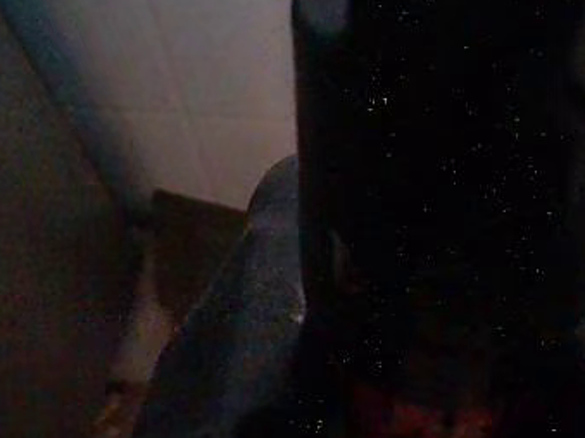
Prompt: Depth of the spot at pixel (161, 73) from the viewer?
A) 15.7 in
B) 4.9 in
C) 28.3 in
D) 8.7 in
Response: C

Prompt: Which one's nearer, the spot at pixel (345, 378) or the spot at pixel (130, 354)?
A) the spot at pixel (345, 378)
B) the spot at pixel (130, 354)
Response: A

Prompt: farther from camera: the spot at pixel (268, 259) than the spot at pixel (152, 187)?
A) No
B) Yes
Response: A

